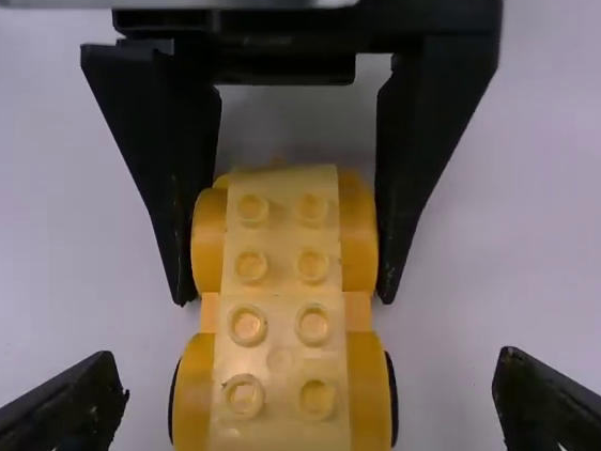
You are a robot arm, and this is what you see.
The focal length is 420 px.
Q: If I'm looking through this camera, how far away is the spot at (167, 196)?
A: roughly 11.7 centimeters
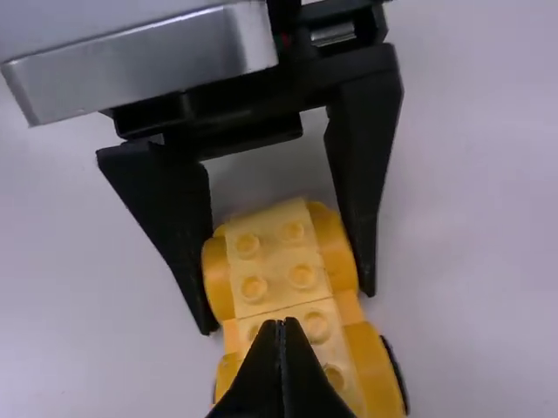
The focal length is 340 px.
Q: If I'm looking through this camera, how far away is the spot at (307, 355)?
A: roughly 7.1 centimeters
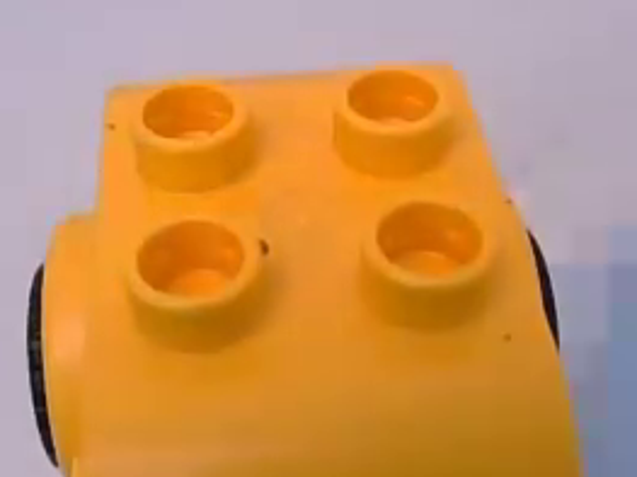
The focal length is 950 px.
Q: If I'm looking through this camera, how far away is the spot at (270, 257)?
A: roughly 7.1 centimeters
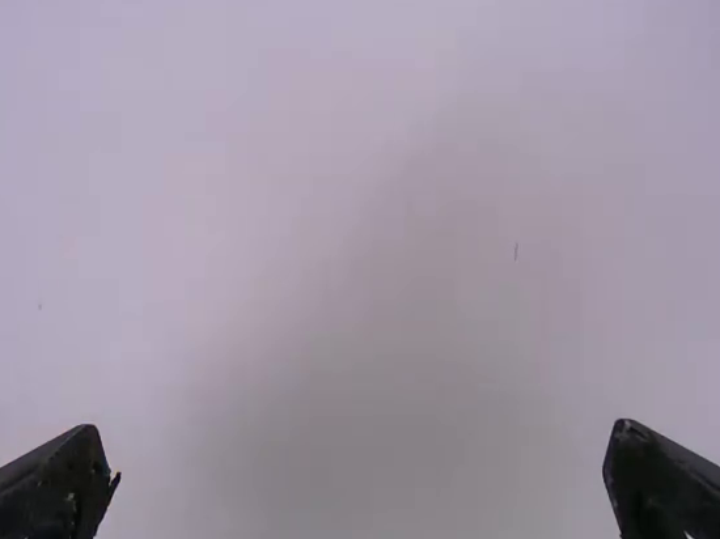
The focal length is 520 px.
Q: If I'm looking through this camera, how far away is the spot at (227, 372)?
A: roughly 16.9 centimeters
